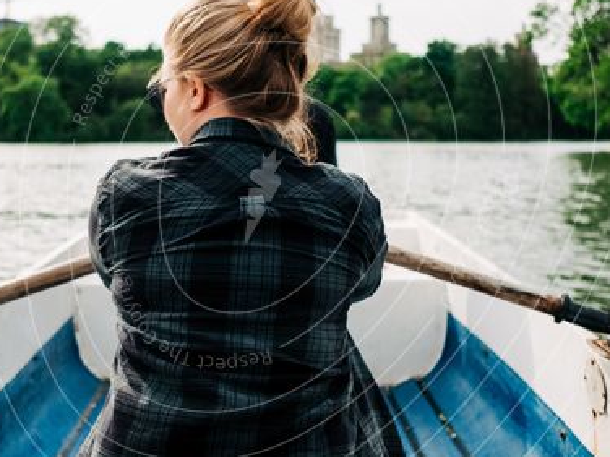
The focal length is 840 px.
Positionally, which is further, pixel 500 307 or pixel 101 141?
pixel 101 141

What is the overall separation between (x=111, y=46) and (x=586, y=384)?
205 inches

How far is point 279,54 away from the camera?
1.55m

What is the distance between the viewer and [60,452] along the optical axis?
374 cm

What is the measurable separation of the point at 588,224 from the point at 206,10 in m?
15.5

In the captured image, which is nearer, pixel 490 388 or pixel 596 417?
pixel 596 417

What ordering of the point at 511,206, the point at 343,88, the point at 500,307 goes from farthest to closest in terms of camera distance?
the point at 511,206 > the point at 343,88 > the point at 500,307

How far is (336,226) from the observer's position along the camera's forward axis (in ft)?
4.97

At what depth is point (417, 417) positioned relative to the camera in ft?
14.4

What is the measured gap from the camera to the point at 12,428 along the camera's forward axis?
140 inches

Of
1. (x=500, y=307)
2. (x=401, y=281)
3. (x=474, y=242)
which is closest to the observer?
(x=500, y=307)

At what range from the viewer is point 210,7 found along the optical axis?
1520 mm

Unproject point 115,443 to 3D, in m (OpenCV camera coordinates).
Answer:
(-0.34, 0.39, 1.48)

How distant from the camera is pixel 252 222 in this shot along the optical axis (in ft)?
4.75

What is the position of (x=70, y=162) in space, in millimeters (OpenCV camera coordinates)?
(-8799, -2462, 31121)

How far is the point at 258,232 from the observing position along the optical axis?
145cm

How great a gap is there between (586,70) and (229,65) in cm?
2952

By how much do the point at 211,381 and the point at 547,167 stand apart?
3030 cm

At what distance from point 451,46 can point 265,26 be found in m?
6.89

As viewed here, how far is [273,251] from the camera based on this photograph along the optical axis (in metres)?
1.45

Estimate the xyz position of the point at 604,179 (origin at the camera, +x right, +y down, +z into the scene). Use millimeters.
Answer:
(8774, -1449, 25243)

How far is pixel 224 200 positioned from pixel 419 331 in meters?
3.68

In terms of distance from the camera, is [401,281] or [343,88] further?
[343,88]
